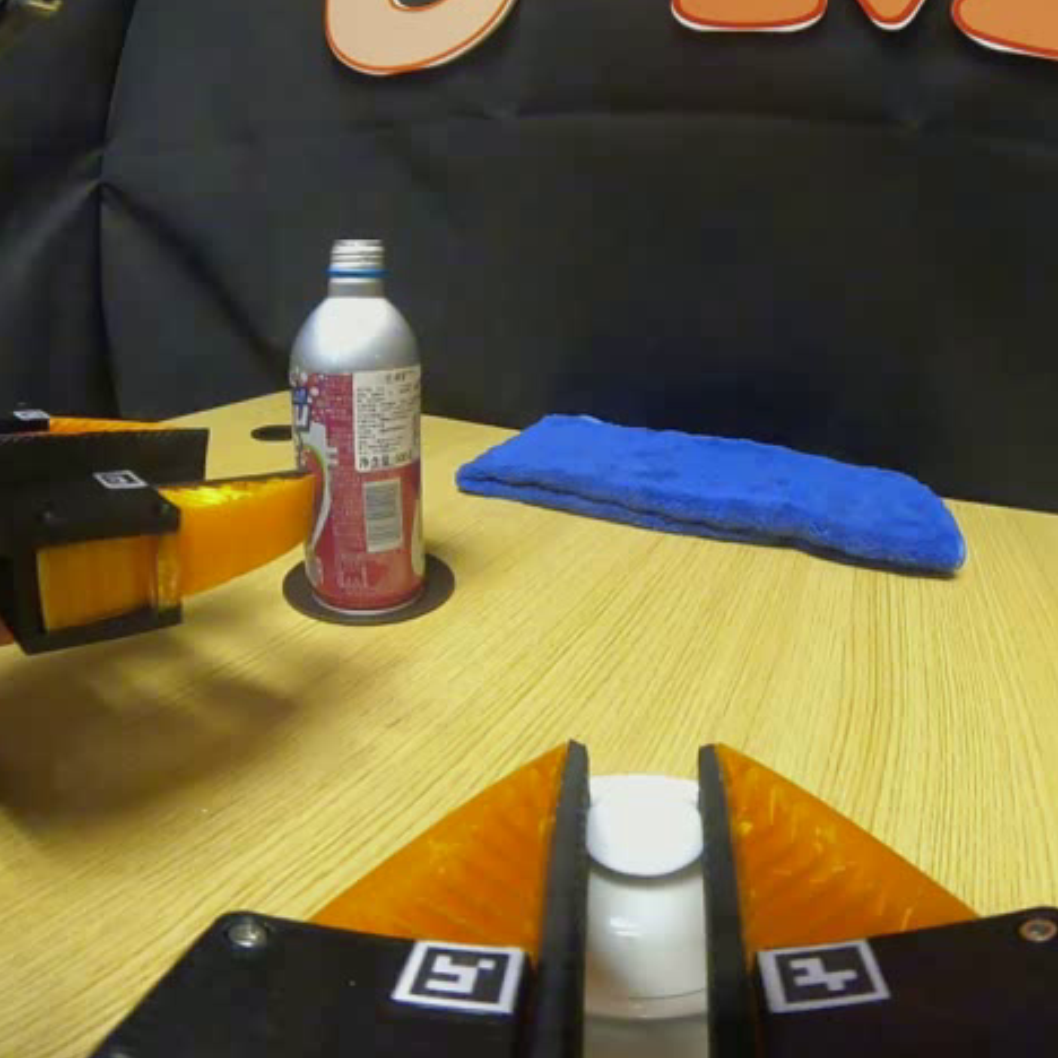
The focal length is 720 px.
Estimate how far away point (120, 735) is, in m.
0.218
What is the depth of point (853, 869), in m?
0.094
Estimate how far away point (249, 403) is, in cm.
71.6
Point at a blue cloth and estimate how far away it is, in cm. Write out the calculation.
Pixel: (715, 491)
Edge pixels: (491, 449), (959, 529)
Apparent size = sqrt((959 - 491)**2 + (529 - 449)**2) = 475 px
Physical size ~ 35.6 cm
Depth = focal length * physical size / apparent size = 720 * 35.6 / 475 = 54.0 cm
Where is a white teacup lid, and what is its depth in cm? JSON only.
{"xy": [645, 835], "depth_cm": 11.5}
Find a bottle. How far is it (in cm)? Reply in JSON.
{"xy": [358, 432], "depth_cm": 32.3}
